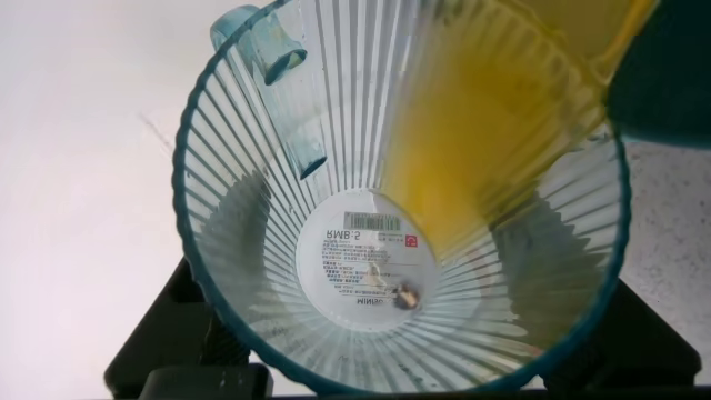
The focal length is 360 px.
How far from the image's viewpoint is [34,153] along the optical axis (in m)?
0.264

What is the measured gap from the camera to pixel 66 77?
25.7 centimetres

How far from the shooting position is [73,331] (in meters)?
0.289

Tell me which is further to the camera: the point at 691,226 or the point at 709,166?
the point at 691,226

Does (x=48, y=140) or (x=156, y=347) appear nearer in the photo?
(x=156, y=347)

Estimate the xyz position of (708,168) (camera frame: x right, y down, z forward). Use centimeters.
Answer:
(19.2, -1.6, 19.1)

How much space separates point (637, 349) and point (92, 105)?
327 millimetres

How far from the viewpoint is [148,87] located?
266 mm

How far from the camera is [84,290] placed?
0.933 feet

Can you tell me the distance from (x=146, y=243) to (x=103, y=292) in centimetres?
5.4

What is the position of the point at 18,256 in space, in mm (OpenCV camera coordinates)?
(-256, 44, 275)

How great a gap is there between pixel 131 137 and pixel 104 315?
5.77 inches

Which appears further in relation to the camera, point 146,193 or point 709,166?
point 146,193

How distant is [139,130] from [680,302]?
42.9 cm

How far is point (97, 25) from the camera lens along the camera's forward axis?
25.2 centimetres

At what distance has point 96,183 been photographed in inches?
10.72

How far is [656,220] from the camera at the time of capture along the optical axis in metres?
0.238
